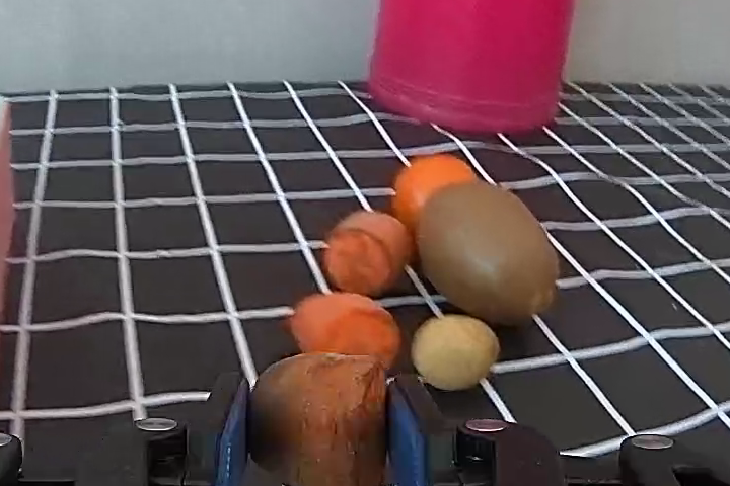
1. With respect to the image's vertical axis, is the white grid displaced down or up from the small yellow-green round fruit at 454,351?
Up
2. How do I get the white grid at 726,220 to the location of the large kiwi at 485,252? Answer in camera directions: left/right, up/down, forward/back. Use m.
0.168 m left, 0.009 m down, 0.116 m back
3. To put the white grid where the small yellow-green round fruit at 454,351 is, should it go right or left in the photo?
Left
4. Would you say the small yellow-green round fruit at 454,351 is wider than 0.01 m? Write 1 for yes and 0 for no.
1
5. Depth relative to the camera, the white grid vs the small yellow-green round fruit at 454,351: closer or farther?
Farther
